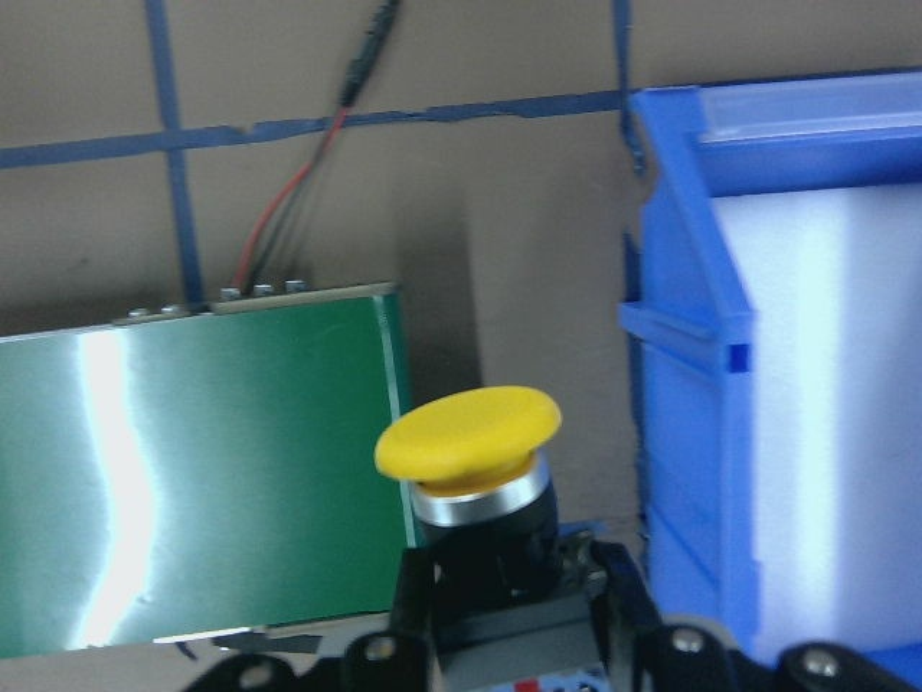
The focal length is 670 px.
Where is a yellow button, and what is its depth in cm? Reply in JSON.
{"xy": [471, 440], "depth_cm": 13.8}
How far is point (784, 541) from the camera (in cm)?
36.6
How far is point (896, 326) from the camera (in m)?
0.35
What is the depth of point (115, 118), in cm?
34.4
